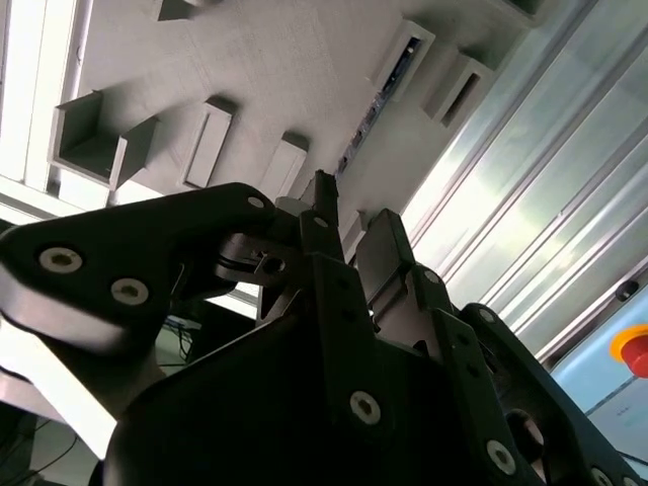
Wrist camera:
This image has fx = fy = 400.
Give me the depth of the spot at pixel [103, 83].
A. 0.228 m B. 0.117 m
A.
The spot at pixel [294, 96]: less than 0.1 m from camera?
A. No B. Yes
A.
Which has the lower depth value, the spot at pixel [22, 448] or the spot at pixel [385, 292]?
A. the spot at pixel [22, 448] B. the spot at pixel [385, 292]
B.
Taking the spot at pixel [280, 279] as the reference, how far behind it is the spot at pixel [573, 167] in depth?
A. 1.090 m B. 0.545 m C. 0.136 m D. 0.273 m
C.
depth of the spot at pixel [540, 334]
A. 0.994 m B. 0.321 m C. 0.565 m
B.
